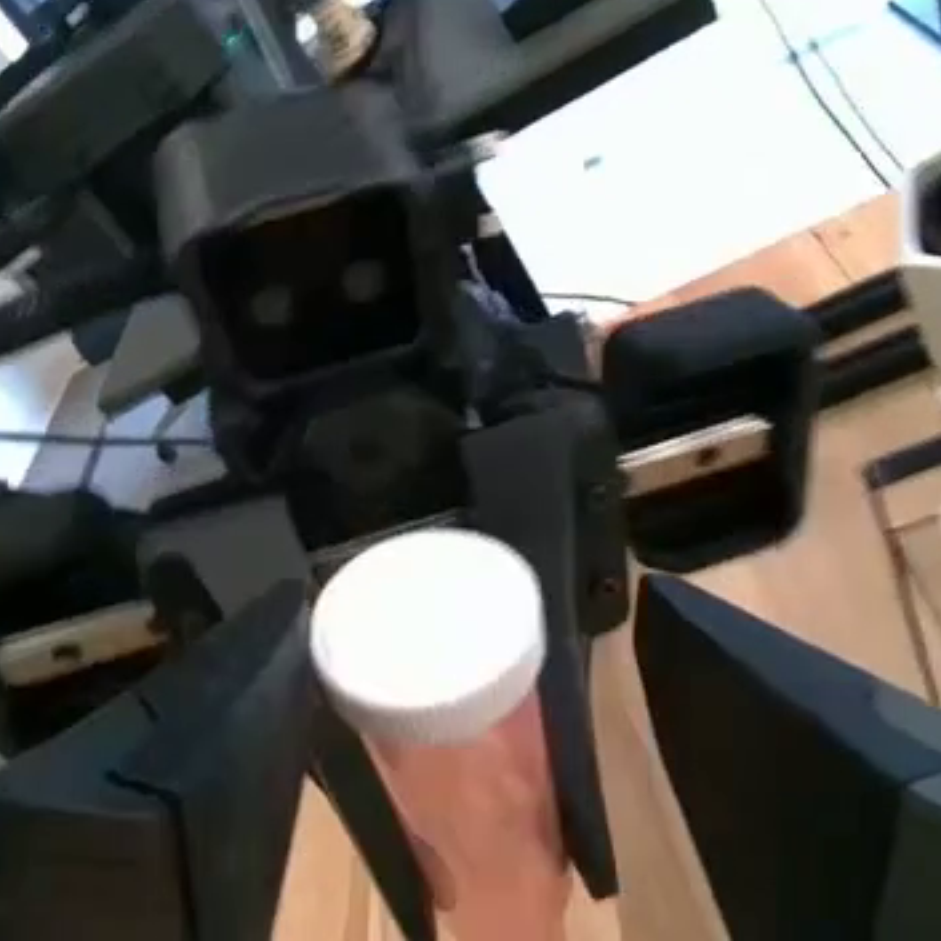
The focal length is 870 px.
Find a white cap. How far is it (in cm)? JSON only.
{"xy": [430, 609], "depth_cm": 10.1}
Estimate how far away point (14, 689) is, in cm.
18.6
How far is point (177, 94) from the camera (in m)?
0.21
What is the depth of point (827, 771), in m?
0.07
